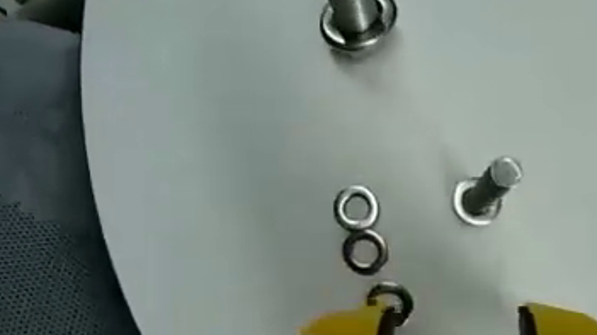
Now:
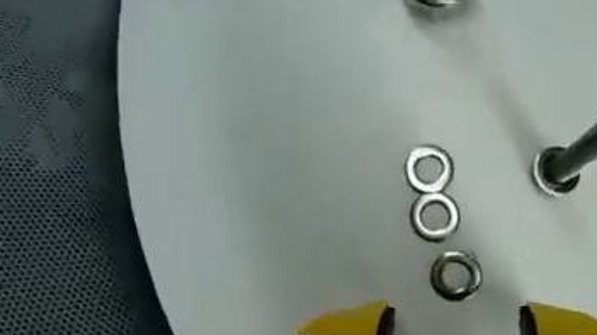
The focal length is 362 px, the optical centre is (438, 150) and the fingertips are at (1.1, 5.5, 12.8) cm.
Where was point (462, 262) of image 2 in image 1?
[394, 291]
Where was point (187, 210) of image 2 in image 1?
[153, 246]
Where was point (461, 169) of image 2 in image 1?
[387, 206]
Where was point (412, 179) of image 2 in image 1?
[342, 217]
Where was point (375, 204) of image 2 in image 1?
[311, 242]
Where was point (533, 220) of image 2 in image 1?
[458, 249]
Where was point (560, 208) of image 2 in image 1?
[486, 235]
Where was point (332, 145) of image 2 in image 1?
[270, 189]
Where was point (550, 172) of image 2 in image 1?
[469, 204]
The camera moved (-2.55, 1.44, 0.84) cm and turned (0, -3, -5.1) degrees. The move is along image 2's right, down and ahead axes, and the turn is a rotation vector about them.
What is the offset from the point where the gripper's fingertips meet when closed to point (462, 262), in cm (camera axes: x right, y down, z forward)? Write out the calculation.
Match in image 1: (394, 291)
Lens distortion: too large to triangulate
Depth by eye ≈ 13.5 cm
Right of the camera = (x - centre x) * depth / focal length = (462 - 438) * 13.5 / 362 = 0.9 cm
Down from the camera = (y - centre y) * depth / focal length = (262 - 150) * 13.5 / 362 = 4.2 cm
From the fingertips = (right, down, depth) - fingertips = (0.9, 4.2, 13.5) - (1.1, 5.5, 12.8) = (-0.2, -1.3, 0.7) cm
Between the fingers? maybe
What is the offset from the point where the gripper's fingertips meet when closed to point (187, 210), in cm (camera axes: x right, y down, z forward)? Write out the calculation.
Match in image 1: (153, 246)
Lens distortion: too large to triangulate
Depth by eye ≈ 13.7 cm
Right of the camera ≈ -11.7 cm
Down from the camera ≈ 2.8 cm
From the fingertips = (right, down, depth) - fingertips = (-11.7, 2.8, 13.7) - (1.1, 5.5, 12.8) = (-12.8, -2.7, 0.9) cm
Between the fingers? no
